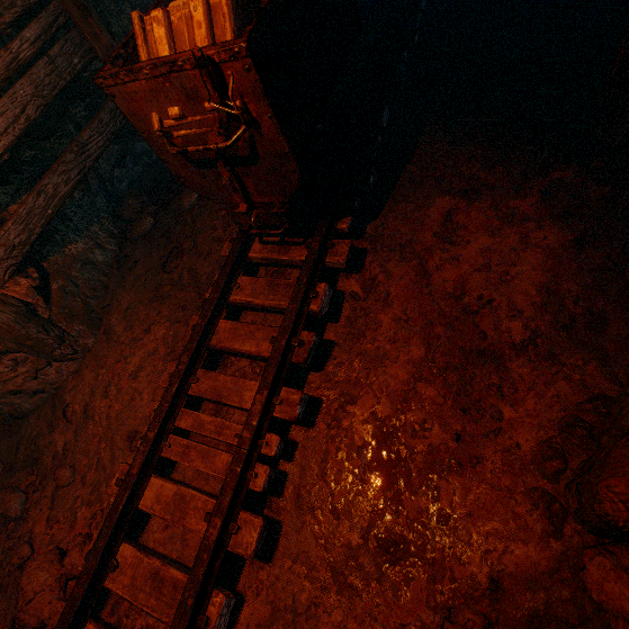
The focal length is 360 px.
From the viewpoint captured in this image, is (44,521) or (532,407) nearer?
(532,407)

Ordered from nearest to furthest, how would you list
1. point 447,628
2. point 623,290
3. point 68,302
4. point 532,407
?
point 447,628 < point 532,407 < point 623,290 < point 68,302

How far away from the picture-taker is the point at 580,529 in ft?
5.20

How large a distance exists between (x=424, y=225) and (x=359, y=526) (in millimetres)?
2218

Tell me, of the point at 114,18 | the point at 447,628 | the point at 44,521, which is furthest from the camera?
the point at 114,18

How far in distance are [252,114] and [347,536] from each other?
2363 millimetres

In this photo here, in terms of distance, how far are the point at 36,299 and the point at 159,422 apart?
1855mm

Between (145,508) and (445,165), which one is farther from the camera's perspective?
(445,165)

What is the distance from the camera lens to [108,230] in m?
4.29

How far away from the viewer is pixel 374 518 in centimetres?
202

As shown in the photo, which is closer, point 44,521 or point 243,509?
point 243,509

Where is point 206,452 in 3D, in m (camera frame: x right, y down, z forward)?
(-0.70, 0.90, 2.33)

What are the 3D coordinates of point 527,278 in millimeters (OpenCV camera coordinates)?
(1450, -243, 2423)

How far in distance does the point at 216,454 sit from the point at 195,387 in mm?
532

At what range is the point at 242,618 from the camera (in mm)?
1986

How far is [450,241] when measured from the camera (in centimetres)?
274

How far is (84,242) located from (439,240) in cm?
366

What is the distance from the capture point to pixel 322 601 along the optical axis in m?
1.94

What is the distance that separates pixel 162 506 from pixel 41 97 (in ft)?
11.6

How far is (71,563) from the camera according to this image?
7.48 ft

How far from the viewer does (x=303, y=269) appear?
268 centimetres

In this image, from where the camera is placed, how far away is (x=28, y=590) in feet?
7.15

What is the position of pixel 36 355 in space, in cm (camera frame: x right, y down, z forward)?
(-239, 35, 316)
